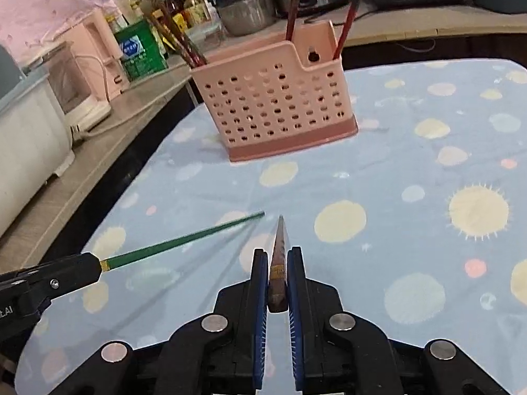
> On the screen, which way vertically is the pink perforated utensil holder at (273, 97) from the light blue spotted cloth at (485, 247)? Up or down?
up
> Does the pink perforated utensil holder at (273, 97) come in wider than 5 inches?
Yes.
> Which way must the pink perforated utensil holder at (273, 97) move to reach the light blue spotted cloth at (485, 247), left or right?
right
